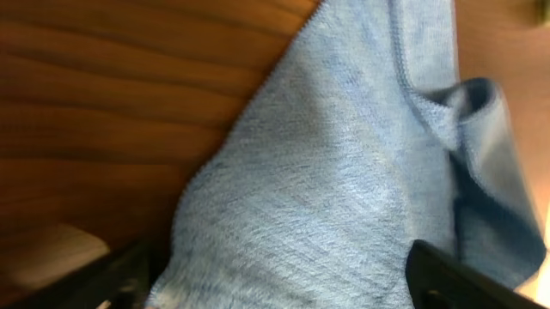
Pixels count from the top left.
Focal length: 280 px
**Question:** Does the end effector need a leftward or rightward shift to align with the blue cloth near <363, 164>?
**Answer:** right

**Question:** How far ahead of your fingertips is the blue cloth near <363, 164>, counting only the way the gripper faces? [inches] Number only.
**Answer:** 2.6

